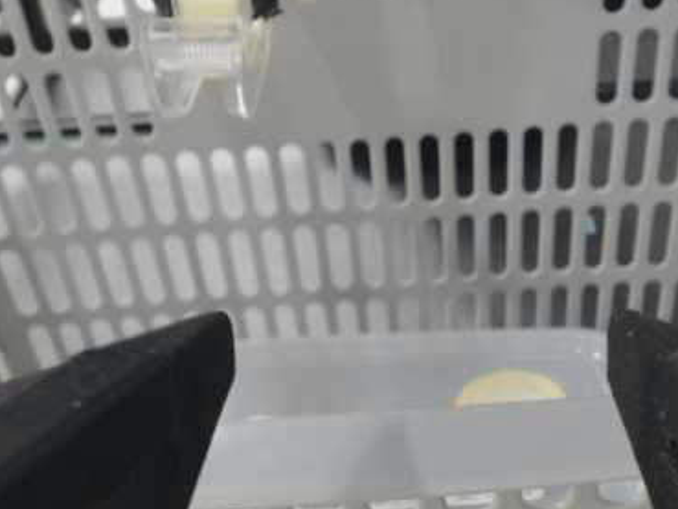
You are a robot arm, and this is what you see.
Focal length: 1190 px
Which is closest to the camera between pixel (276, 465) and the shopping basket located at (552, 135)?
Pixel (276, 465).

Is the gap between the camera and pixel (632, 443) smaller than 5.9 cm?
No.

Quick one: depth of pixel (406, 379) (cm)?
47.6 cm.

Work out how far pixel (579, 22) is from the shopping basket located at (552, 135). [cm]
5.0 cm.

Tell me by how much pixel (577, 52) is farther from the camera than pixel (463, 467). [cm]
24.6 cm.

